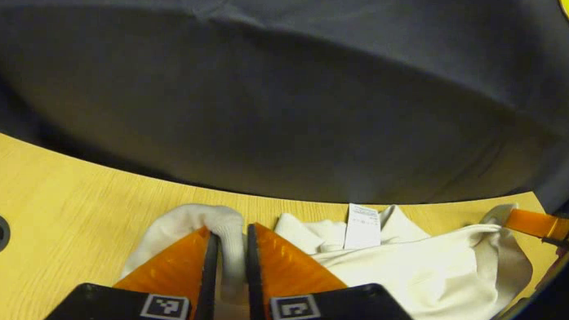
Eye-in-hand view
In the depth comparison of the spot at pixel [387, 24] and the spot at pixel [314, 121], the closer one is the spot at pixel [387, 24].
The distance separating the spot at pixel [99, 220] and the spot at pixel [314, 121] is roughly twenty centimetres.
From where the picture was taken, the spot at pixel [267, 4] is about thirteen centimetres away.
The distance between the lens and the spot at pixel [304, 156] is twenty-two centimetres.
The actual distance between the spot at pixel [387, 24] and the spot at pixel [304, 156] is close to thirteen centimetres.
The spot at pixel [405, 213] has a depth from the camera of thirty centimetres.
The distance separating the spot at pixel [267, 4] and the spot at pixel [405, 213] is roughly thirty centimetres.
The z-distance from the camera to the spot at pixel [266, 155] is twenty-two centimetres.
